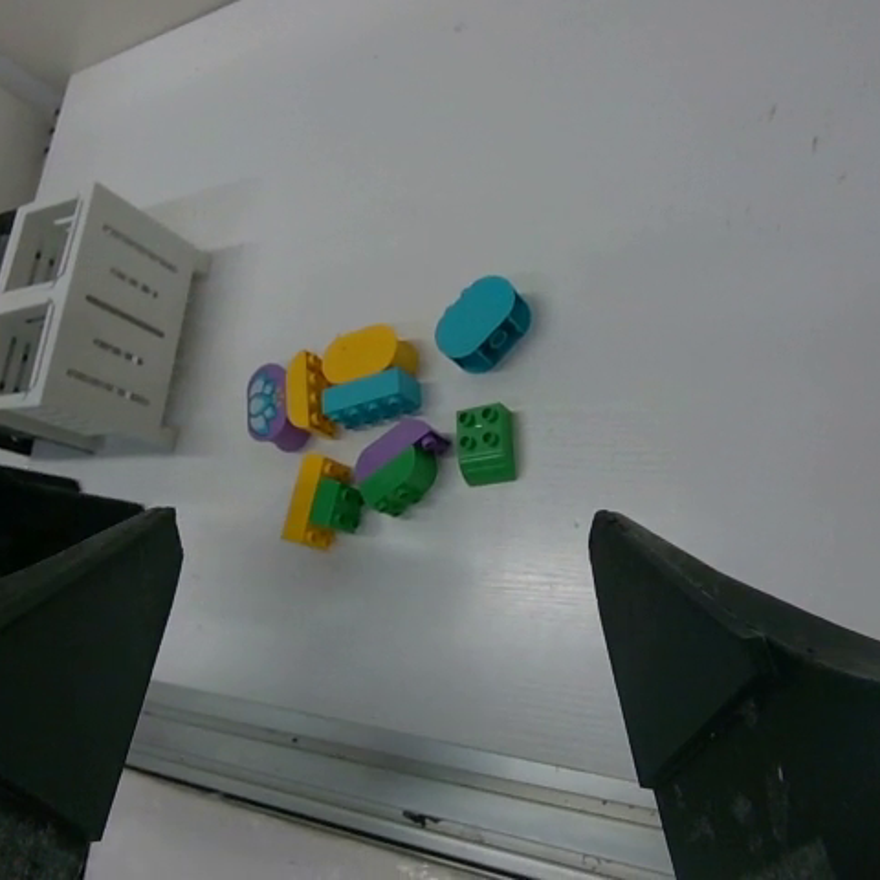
### L/R offset to the purple round brick at [270, 426] from the tips? (Unit: metres)
0.099 metres left to line up with the purple round brick at [270, 426].

### Forward gap along the approach axis between gripper tips and the purple round brick at [270, 426]? (Unit: metres)
About 0.266 metres along the axis.

### If I wanted my jaws lined up with the green brick at [486, 448], how far would I slide sideways? (Unit: metres)
It's 0.052 metres right.

### If the hand keeps moving straight where it points, how far until the fingertips are level with the green brick at [486, 448]? (Unit: metres)
0.204 metres.

